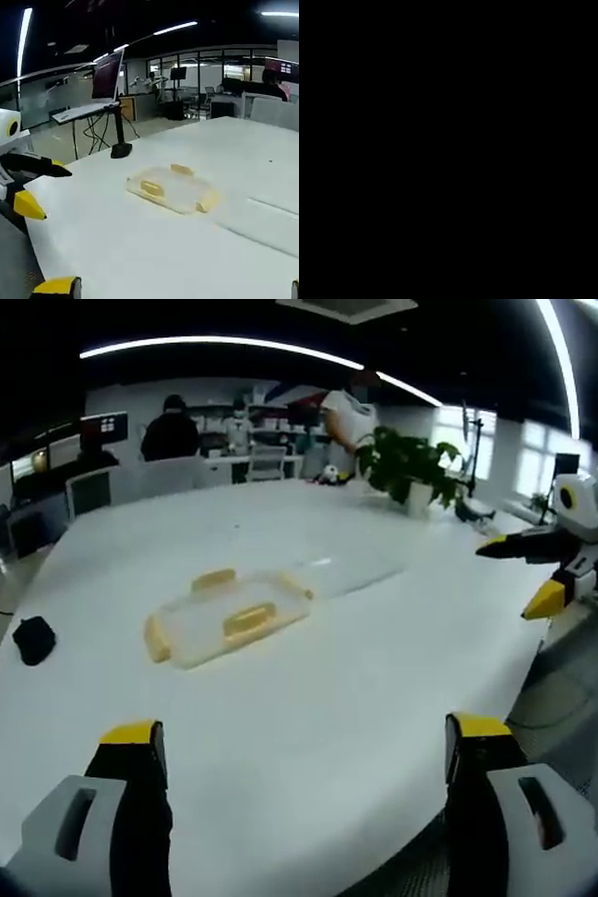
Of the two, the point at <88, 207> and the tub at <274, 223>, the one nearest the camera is the tub at <274, 223>.
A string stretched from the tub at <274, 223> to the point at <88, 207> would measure 0.347 meters.
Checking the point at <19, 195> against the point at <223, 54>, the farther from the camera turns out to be the point at <223, 54>.
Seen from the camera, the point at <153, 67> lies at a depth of 6.032 meters.
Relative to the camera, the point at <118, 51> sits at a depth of 0.795 meters.
